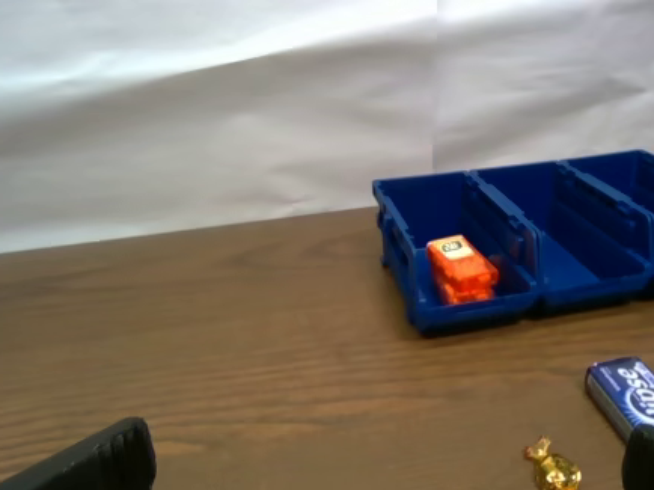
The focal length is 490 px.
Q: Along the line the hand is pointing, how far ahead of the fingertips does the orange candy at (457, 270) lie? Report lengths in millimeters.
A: 291 millimeters more.
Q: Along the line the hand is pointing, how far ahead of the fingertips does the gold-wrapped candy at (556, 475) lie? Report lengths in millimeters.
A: 126 millimeters more.
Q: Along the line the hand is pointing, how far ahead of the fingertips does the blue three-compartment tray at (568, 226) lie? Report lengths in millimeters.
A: 401 millimeters more.
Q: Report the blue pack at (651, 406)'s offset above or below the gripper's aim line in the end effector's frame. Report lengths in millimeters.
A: It's 129 millimeters down in the gripper's frame.
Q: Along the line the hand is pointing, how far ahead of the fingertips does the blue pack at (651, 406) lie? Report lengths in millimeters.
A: 166 millimeters more.
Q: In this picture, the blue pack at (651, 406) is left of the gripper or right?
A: Right, no doubt.
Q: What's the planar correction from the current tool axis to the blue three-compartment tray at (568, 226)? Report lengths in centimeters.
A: Go 16.6 centimeters right and 10.5 centimeters down.
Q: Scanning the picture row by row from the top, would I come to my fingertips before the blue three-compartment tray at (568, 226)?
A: No.
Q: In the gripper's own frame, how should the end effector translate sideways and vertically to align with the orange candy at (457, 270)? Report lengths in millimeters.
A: Shift 46 millimeters right and 103 millimeters down.
